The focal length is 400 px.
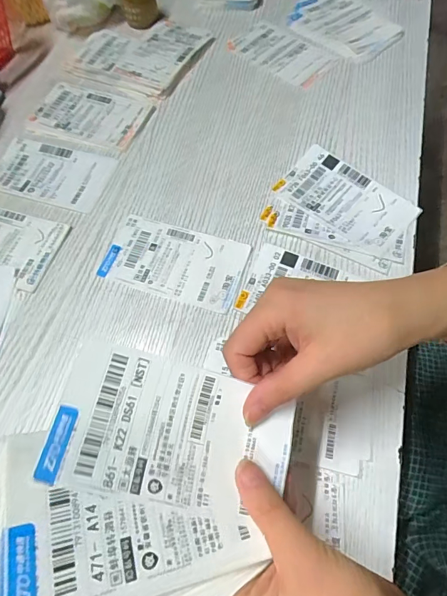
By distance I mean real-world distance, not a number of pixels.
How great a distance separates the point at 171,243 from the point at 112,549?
0.263 m

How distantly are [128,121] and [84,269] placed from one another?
7.65 inches

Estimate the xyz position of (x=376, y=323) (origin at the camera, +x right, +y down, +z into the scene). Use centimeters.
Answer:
(8.4, 1.4, 21.8)

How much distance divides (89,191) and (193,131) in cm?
13.7

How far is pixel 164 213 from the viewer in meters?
0.402

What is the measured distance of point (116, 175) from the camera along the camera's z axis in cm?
42.6

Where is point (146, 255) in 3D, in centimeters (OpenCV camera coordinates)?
(-7.3, -4.0, 38.0)

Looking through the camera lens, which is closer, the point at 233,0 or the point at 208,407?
the point at 208,407

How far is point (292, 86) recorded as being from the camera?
1.584 feet

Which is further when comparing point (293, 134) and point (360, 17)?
point (360, 17)

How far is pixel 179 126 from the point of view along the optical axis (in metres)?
0.455

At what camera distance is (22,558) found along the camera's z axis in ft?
0.549

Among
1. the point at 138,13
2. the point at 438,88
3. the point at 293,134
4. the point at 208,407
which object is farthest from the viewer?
the point at 438,88

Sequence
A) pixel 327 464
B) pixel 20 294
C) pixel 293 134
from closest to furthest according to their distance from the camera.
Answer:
1. pixel 327 464
2. pixel 20 294
3. pixel 293 134

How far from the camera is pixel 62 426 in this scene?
0.661 feet

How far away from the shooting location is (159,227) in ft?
1.290

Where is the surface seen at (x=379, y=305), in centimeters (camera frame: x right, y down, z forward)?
(8.7, 0.4, 22.1)

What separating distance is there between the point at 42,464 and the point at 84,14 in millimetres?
561

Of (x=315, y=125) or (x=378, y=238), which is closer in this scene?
(x=378, y=238)

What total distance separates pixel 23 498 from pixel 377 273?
0.315m

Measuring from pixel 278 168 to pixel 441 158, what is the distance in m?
1.099

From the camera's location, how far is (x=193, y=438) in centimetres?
22.2

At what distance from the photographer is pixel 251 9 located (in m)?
0.550
